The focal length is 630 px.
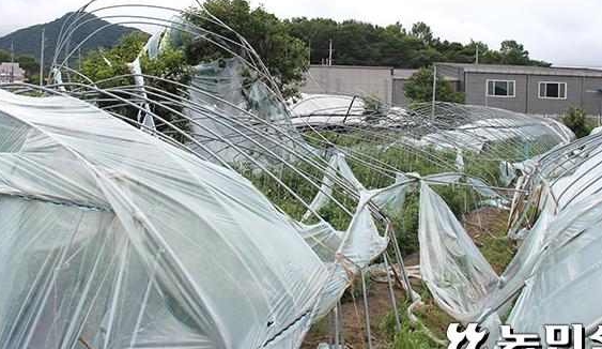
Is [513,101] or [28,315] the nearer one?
[28,315]

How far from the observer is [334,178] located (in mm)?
6894

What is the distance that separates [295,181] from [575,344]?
28.3ft

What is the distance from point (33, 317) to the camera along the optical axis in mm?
3827

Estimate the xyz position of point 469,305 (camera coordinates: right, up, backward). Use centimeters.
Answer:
(194, -150, -723)

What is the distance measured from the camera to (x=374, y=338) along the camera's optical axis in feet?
21.6

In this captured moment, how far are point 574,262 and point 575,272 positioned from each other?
271 millimetres

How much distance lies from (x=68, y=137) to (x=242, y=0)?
400 inches

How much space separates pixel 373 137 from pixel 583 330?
1228 cm

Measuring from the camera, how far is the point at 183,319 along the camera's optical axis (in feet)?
11.8

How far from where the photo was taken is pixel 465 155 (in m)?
14.8

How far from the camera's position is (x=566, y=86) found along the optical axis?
117ft

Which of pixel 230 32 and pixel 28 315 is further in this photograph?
pixel 230 32

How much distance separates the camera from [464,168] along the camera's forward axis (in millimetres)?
13934

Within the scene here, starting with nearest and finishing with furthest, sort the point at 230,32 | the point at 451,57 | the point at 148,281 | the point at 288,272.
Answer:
the point at 148,281 → the point at 288,272 → the point at 230,32 → the point at 451,57

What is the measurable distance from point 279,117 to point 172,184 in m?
10.1

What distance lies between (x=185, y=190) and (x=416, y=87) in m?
31.0

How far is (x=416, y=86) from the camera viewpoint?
34315 mm

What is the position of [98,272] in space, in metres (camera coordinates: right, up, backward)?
(-1.20, -0.58, -3.83)

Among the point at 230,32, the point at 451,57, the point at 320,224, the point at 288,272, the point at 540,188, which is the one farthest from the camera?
the point at 451,57

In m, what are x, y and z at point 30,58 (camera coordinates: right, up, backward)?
(-18.92, 8.13, -45.23)

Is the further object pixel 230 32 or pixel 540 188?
pixel 230 32

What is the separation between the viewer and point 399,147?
13.8 meters
